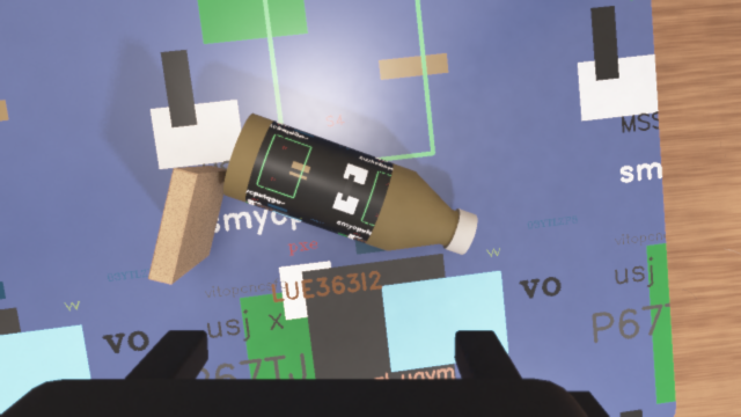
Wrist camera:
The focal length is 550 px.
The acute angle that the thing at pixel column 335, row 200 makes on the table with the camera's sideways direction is 20°.
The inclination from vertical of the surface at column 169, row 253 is 90°.
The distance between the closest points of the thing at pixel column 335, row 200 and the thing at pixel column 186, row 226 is 7 millimeters.
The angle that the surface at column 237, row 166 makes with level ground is 12°.
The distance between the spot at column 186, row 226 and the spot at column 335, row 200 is 91 millimeters.
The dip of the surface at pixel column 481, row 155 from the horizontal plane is 0°.
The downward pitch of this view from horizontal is 83°.
